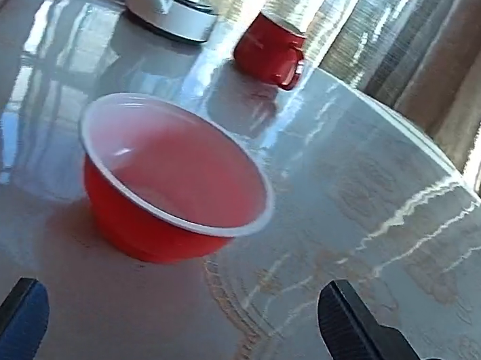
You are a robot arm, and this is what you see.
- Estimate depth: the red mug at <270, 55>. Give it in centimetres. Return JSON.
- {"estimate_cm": 54.1}
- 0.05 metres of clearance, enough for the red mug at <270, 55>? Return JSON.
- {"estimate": false}
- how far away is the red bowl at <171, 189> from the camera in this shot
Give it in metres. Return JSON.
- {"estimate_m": 0.278}
